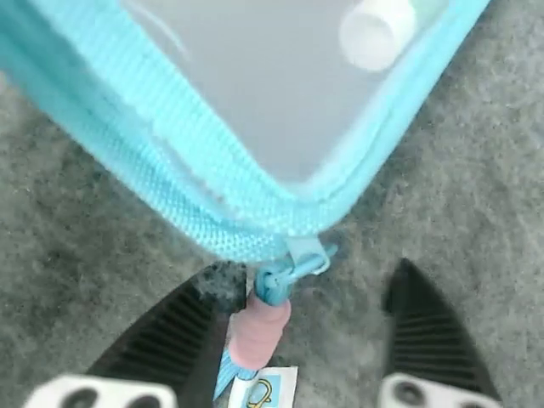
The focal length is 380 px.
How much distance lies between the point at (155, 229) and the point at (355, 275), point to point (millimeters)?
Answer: around 87 millimeters
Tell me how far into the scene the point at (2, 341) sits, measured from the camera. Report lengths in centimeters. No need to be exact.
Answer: around 15 centimeters
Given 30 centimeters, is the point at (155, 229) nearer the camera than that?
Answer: yes
